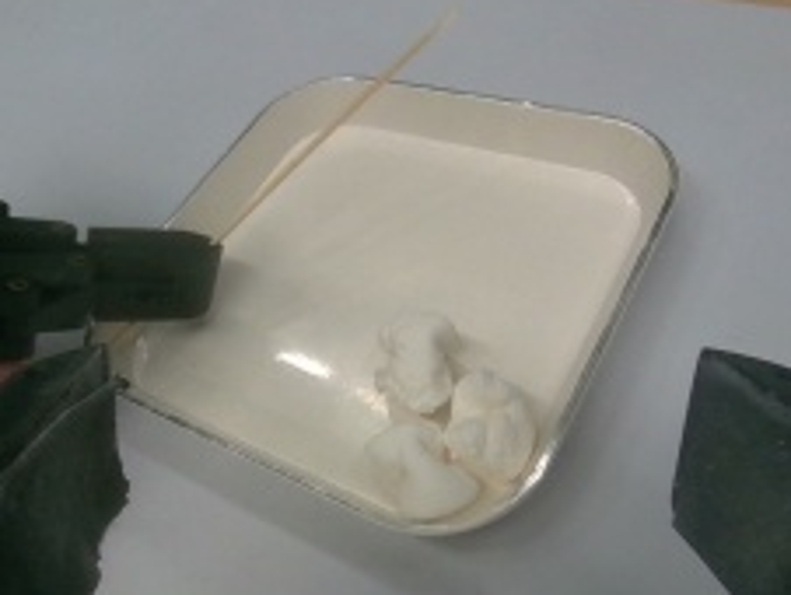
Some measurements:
Of the marshmallow at (432, 488) and the white tray, which has the smaller depth? The marshmallow
